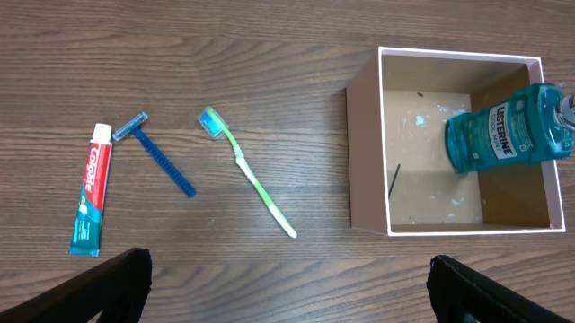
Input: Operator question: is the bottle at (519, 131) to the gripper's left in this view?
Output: No
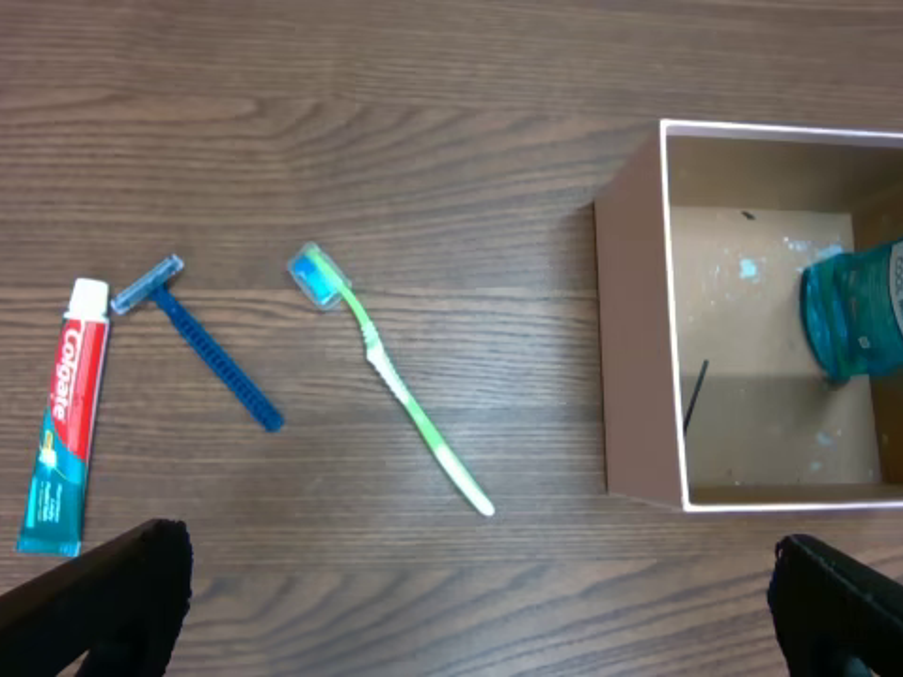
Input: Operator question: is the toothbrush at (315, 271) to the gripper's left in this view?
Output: Yes
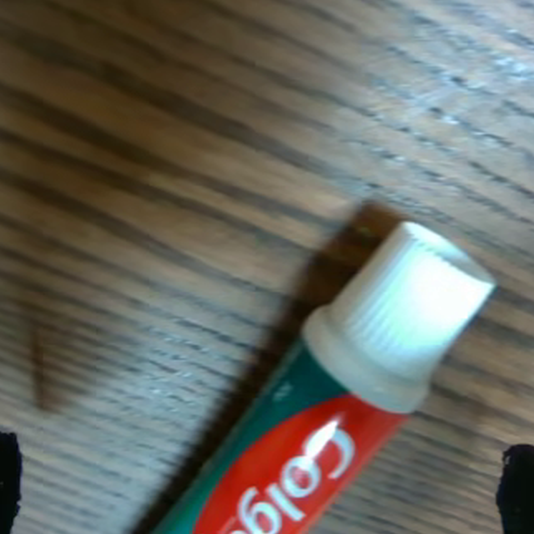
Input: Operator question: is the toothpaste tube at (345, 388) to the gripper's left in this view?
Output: No
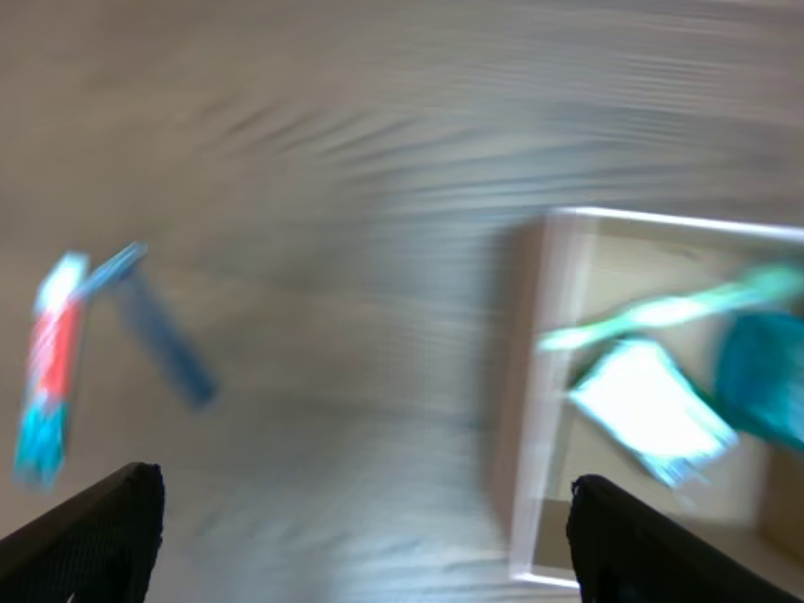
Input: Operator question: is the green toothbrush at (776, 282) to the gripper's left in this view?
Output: No
